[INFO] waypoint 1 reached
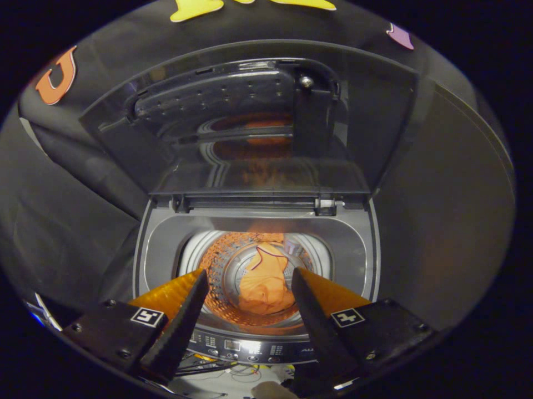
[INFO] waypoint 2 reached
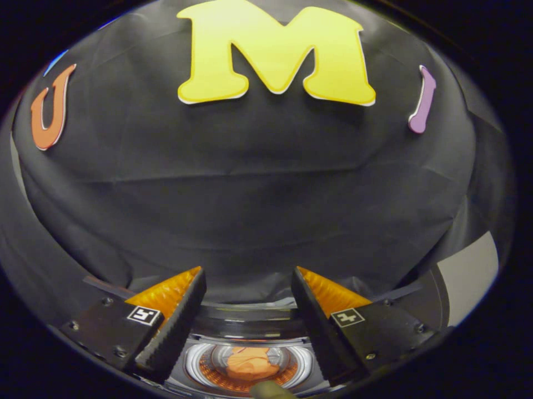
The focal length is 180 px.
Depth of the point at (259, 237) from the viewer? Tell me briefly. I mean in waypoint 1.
Close to 283 mm.
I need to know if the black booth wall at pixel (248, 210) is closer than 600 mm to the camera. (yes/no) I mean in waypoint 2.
Yes
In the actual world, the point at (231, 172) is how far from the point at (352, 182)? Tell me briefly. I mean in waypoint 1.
Around 151 mm, point to point.
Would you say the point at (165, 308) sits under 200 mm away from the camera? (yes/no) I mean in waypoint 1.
Yes
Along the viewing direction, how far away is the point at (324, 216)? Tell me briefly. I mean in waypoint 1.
Looks like 218 mm.
